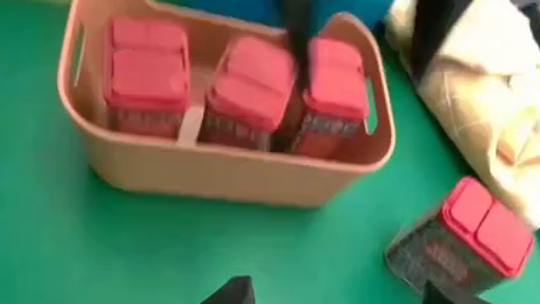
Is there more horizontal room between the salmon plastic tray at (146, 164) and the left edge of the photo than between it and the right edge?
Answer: no
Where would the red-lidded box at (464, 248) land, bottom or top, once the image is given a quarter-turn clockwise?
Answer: bottom
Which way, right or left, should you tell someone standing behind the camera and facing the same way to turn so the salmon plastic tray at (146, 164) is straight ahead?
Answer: left
